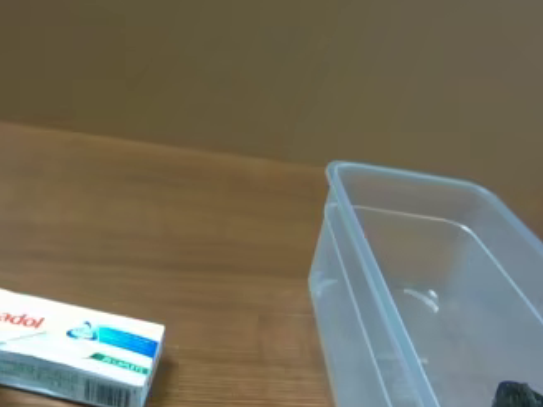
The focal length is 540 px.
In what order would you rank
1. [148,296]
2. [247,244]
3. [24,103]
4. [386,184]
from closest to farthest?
[148,296], [386,184], [247,244], [24,103]

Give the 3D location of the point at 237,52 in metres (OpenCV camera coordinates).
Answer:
(-0.037, -0.159, 0.570)

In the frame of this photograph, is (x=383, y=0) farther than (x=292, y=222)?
Yes

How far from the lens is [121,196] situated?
0.488 metres

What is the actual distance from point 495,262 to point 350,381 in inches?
6.14

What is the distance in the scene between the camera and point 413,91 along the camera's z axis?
2.039ft

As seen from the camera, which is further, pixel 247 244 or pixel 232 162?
pixel 232 162

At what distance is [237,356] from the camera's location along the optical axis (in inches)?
13.48

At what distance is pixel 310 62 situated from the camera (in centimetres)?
58.7

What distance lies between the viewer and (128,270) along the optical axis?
0.395 metres

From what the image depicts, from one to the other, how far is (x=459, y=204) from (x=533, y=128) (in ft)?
1.028

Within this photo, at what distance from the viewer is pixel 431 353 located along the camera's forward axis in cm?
38.7

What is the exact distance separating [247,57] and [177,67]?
0.074 m

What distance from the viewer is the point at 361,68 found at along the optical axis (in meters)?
0.599

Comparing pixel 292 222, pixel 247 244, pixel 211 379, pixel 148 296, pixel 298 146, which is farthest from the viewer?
pixel 298 146

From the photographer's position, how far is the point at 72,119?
579mm

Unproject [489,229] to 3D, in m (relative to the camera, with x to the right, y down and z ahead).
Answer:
(0.158, 0.019, 0.401)

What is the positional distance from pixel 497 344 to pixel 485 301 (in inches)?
1.33

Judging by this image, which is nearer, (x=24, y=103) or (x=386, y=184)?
(x=386, y=184)

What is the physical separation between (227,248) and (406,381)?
0.246 m

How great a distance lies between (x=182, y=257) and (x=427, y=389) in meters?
0.257

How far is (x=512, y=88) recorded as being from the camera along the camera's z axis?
2.087 feet

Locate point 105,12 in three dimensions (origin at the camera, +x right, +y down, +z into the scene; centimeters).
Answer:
(-16.7, -19.1, 53.2)
